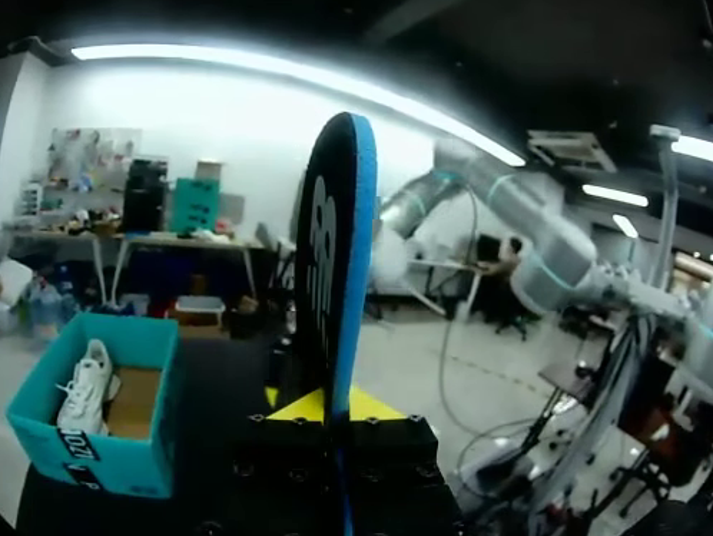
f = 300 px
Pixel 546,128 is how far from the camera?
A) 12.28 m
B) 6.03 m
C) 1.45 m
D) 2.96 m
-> D)
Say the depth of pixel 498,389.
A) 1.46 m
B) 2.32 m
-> B)
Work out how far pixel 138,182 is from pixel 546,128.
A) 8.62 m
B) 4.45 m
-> B)
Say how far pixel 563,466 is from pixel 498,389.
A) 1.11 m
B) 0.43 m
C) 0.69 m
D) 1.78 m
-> D)
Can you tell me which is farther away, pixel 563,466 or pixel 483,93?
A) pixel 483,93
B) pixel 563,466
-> A)
